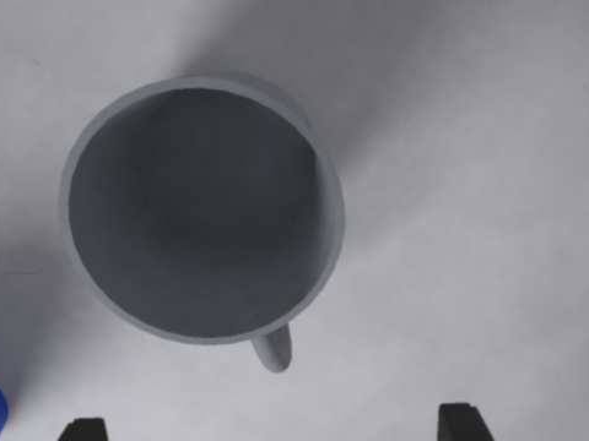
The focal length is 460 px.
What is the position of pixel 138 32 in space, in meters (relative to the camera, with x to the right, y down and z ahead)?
(-0.069, -0.083, 0.207)

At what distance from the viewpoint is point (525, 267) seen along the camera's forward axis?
25.3 centimetres

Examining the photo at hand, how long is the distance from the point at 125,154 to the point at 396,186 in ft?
0.424

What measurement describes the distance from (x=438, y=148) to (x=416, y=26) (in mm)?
58

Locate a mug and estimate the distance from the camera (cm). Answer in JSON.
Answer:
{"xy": [204, 211], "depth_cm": 23.1}

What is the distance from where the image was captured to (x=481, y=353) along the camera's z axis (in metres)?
0.270

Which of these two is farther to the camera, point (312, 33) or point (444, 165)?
point (444, 165)

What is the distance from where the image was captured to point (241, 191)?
22.8cm

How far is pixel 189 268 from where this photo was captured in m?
0.208

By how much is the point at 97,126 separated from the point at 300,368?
0.184 metres

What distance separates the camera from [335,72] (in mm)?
216

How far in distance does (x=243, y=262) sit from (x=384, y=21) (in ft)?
0.420

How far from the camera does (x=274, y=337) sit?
177mm

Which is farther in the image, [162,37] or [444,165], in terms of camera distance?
[444,165]

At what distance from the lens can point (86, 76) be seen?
0.696 ft

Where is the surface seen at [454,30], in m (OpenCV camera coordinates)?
(0.073, -0.087, 0.212)

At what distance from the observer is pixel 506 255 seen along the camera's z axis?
0.250m
